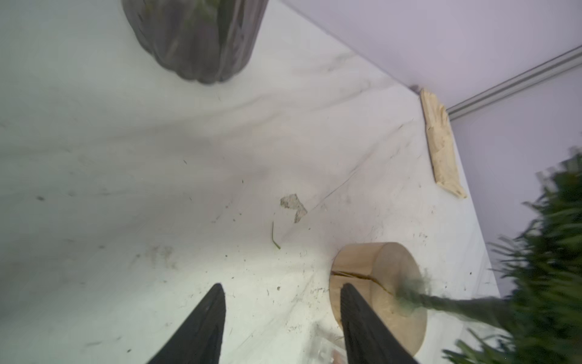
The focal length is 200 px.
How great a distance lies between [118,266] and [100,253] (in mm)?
12

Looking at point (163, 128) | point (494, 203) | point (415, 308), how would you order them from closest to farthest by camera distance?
point (163, 128), point (415, 308), point (494, 203)

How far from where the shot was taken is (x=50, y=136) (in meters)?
0.125

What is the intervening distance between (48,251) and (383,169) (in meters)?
0.365

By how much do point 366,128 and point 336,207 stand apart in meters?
0.152

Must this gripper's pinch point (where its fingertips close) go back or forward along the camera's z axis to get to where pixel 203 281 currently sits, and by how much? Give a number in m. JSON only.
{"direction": "forward", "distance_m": 0.056}

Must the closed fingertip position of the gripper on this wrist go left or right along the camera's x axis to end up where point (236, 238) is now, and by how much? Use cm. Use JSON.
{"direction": "left", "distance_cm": 4.2}

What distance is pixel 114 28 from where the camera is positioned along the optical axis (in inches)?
6.30

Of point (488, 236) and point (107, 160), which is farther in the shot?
point (488, 236)

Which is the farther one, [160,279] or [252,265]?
[252,265]

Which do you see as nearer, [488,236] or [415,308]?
[415,308]

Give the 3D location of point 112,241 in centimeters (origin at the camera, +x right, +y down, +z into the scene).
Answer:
(-11.0, 3.7, 12.9)

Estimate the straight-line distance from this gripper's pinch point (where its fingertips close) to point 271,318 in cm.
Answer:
9.7

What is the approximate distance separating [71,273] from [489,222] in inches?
31.69

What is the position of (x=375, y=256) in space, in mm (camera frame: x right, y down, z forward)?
(83, 68, 191)

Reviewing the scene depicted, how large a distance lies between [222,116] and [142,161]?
3.02 inches

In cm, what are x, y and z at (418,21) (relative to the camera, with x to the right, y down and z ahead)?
(23.7, -26.7, 36.6)

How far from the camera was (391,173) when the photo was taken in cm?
34.0

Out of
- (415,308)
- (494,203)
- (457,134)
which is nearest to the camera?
(415,308)

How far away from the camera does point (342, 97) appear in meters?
0.315

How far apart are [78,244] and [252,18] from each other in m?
0.187

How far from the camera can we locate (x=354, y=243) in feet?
0.819

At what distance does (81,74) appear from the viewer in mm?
141

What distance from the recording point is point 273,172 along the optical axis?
210 millimetres

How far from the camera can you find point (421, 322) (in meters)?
0.201

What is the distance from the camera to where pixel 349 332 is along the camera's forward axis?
84mm

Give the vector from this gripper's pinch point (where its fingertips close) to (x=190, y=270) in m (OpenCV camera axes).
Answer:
(-0.070, 0.011, 0.053)
